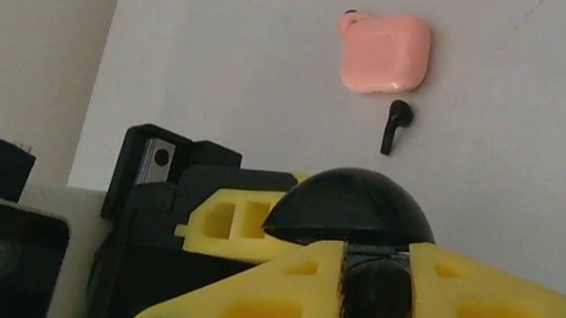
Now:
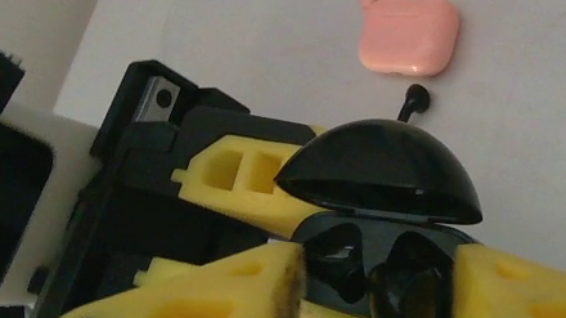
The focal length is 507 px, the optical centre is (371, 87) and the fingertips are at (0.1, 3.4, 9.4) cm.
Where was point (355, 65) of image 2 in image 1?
[340, 87]
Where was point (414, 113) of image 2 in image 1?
[399, 128]
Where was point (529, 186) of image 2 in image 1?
[510, 187]
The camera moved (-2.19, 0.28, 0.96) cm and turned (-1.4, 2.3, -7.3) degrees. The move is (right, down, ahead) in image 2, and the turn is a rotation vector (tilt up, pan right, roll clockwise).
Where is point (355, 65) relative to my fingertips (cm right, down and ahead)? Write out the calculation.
Same point in image 1: (340, 87)
Lens distortion: small
Corrected for the turn = (340, 87) rotated by (1.4, -2.3, 7.3) degrees = (321, 69)
Disparity in x = 321 - 355 = -34 px
Pixels from centre = 321 - 371 = -50 px
Depth = (focal length * move right - pixels from centre * move ahead) / disparity = (507 * (-2.19) - (-50) * 0.96) / (-34) = (-1110.33 - (-48)) / (-34) = -1062.33 / (-34) = 31.2 cm
Right of the camera = (x - centre x) * depth / focal length = (355 - 371) * 31.2 / 507 = -1.0 cm
Down from the camera = (y - centre y) * depth / focal length = (65 - 87) * 31.2 / 507 = -1.4 cm
Offset = (right, down, depth) - fingertips = (-1.0, -1.4, 31.2) - (0.1, 3.4, 9.4) = (-1.1, -4.8, 21.8) cm
Between the fingers? no
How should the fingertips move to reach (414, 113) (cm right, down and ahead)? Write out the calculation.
Same point in image 1: (399, 128)
Lens distortion: small
Corrected for the turn = (399, 128) rotated by (1.4, -2.3, 7.3) degrees = (374, 117)
Disparity in x = 374 - 414 = -40 px
Pixels from centre = 374 - 371 = 3 px
Depth = (focal length * move right - pixels from centre * move ahead) / disparity = (507 * (-2.19) - 3 * 0.96) / (-40) = (-1110.33 - 2.88) / (-40) = -1113.21 / (-40) = 27.8 cm
Right of the camera = (x - centre x) * depth / focal length = (414 - 371) * 27.8 / 507 = 2.4 cm
Down from the camera = (y - centre y) * depth / focal length = (113 - 87) * 27.8 / 507 = 1.4 cm
Offset = (right, down, depth) - fingertips = (2.4, 1.4, 27.8) - (0.1, 3.4, 9.4) = (2.3, -2.0, 18.4) cm
Between the fingers? no
